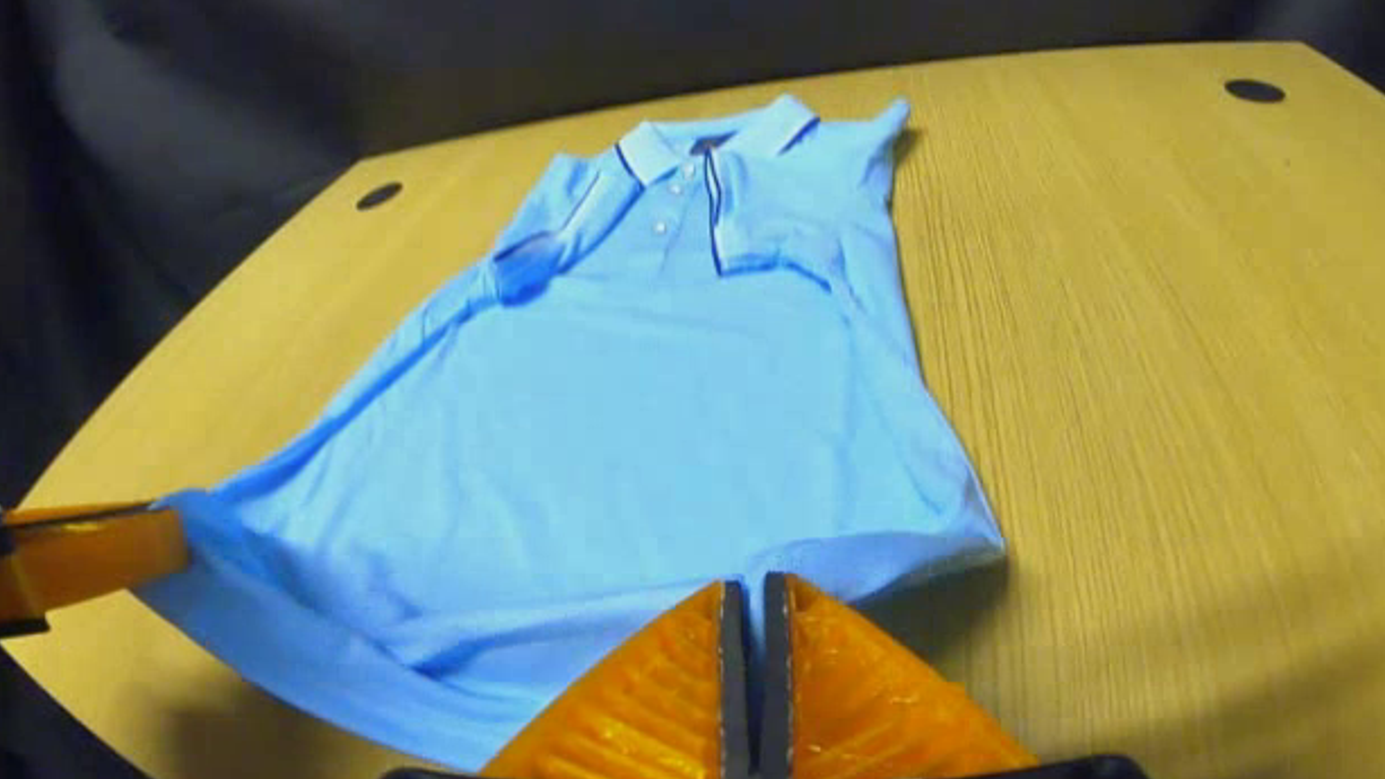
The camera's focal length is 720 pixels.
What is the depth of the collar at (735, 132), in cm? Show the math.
Actual size ≈ 16.3 cm
Edges: (621, 158), (813, 116)
Size in pixels = √((813 − 621)² + (158 − 116)²) = 197 px
Distance = focal length × actual size ÷ size in pixels = 720 × 16.3 ÷ 197 = 59.6 cm
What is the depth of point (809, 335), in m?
0.360
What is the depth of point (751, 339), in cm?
36.8
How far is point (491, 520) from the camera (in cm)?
29.8
